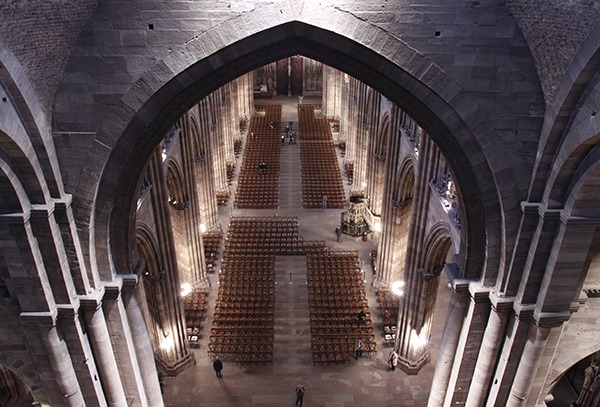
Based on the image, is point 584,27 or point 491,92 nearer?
point 584,27

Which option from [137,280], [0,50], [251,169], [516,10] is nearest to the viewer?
[0,50]

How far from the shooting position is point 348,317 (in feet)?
76.9

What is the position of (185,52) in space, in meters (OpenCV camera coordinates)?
(-2.46, -3.25, 10.76)

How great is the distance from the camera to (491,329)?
12852mm

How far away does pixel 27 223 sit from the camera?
410 inches

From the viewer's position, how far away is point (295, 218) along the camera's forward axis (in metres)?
32.5

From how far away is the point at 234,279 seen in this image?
2583cm

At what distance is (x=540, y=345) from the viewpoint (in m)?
12.4

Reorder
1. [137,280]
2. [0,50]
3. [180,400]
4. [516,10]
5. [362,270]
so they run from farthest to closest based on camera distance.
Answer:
[362,270], [180,400], [137,280], [516,10], [0,50]

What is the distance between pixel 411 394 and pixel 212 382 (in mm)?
7971

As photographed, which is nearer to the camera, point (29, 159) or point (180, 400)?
point (29, 159)

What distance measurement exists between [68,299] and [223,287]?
45.9 ft

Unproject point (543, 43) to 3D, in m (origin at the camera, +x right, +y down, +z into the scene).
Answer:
(5.07, -3.33, 10.41)

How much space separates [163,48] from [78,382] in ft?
28.0

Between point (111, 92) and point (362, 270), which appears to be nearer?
point (111, 92)

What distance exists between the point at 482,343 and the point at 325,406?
8.06 m

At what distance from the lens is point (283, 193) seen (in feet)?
121

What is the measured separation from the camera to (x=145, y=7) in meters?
10.6

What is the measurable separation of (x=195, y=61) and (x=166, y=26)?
3.01 feet

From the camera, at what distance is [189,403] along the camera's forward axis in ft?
63.1

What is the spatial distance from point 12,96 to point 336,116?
44.5 m

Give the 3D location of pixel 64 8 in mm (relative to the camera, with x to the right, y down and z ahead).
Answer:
(-4635, -3838, 9844)
